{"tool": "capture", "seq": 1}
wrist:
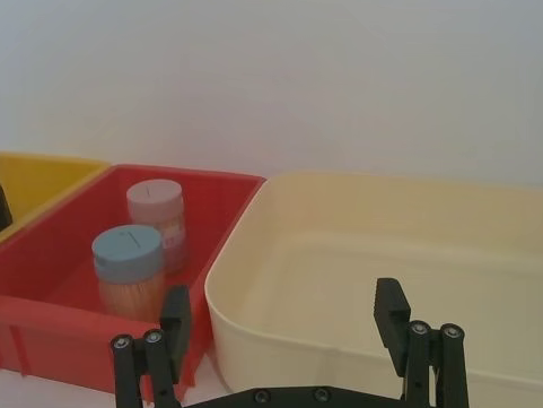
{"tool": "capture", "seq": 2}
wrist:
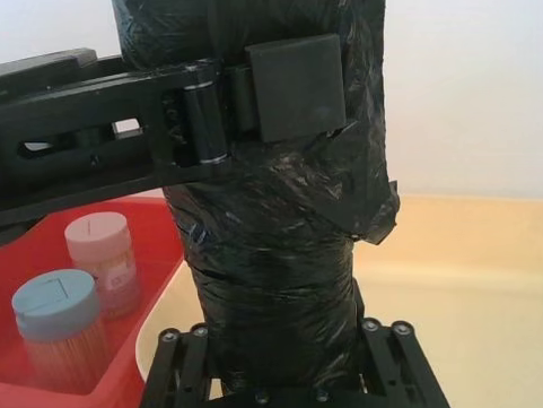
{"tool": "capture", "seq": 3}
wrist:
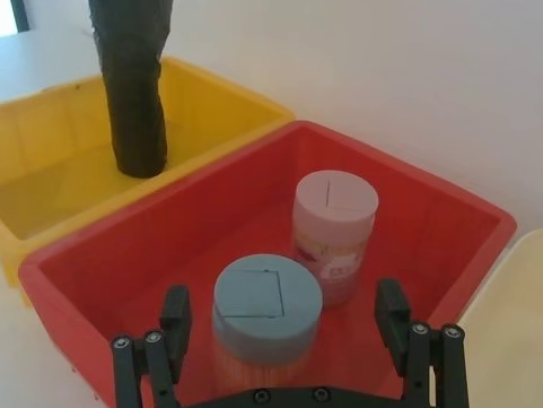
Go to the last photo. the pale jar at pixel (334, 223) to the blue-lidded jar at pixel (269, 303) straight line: 7cm.
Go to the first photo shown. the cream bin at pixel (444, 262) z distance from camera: 45cm.
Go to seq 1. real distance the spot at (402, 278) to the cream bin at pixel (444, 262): 6cm.
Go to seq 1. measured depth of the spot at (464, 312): 39cm.
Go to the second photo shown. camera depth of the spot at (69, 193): 8cm.
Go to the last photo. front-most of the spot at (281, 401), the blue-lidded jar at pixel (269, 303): The spot at (281, 401).
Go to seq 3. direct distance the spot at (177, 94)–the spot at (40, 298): 30cm.
